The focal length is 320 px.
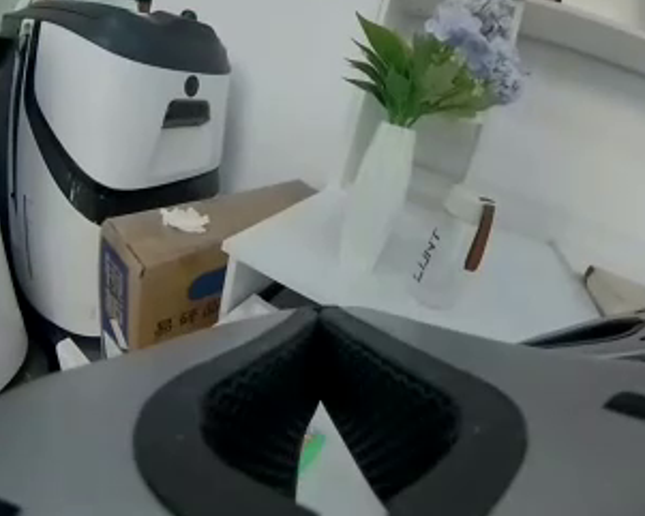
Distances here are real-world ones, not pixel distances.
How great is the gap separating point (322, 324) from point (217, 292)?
23.29 inches

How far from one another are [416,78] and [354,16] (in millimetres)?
641

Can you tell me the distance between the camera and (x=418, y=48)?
0.30m

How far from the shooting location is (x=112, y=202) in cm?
64.1

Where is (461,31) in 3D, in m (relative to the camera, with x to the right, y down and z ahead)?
(0.145, -0.217, 0.255)

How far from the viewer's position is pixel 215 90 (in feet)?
2.50

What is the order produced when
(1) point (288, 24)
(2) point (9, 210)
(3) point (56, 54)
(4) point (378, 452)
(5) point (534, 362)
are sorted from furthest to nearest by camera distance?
1. (1) point (288, 24)
2. (2) point (9, 210)
3. (3) point (56, 54)
4. (4) point (378, 452)
5. (5) point (534, 362)

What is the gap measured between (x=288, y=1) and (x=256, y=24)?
0.14 metres

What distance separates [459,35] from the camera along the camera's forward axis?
25.8cm

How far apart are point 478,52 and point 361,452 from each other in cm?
34.3

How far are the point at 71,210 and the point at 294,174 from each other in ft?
2.12

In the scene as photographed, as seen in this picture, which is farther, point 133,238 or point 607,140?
point 607,140

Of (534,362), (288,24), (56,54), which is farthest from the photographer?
(288,24)

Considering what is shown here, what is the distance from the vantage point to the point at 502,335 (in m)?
0.42

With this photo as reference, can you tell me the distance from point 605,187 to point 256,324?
996 mm

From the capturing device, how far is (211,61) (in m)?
0.70

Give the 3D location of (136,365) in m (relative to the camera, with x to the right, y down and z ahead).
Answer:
(-0.048, 0.030, 0.080)

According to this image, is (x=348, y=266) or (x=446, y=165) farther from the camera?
(x=446, y=165)

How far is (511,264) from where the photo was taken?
623 millimetres

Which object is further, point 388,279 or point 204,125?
point 204,125

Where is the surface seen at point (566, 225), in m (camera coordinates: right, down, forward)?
(0.669, -0.050, 0.787)

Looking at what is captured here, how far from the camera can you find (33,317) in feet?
2.52

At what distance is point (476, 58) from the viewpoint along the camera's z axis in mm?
272
